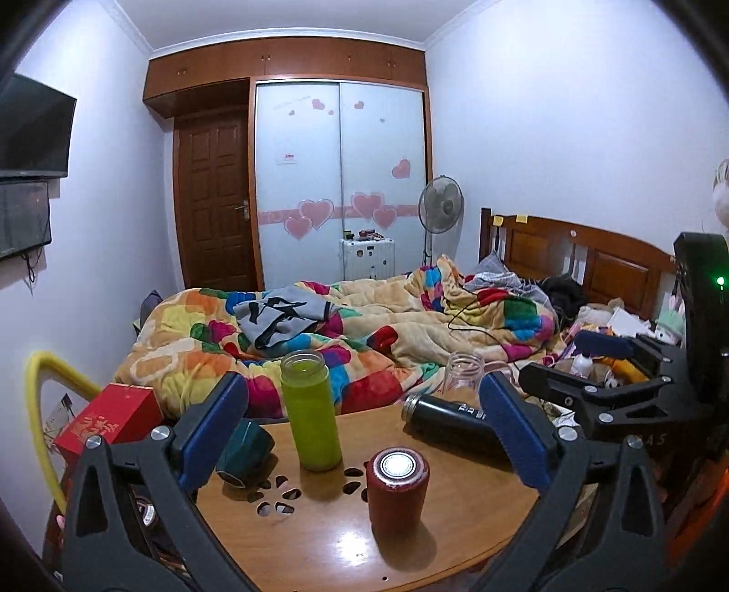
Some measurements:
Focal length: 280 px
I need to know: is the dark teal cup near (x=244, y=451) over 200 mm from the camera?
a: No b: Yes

b

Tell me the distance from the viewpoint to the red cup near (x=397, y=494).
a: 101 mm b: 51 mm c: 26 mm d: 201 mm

d

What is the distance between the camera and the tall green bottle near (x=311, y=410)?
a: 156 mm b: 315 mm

b

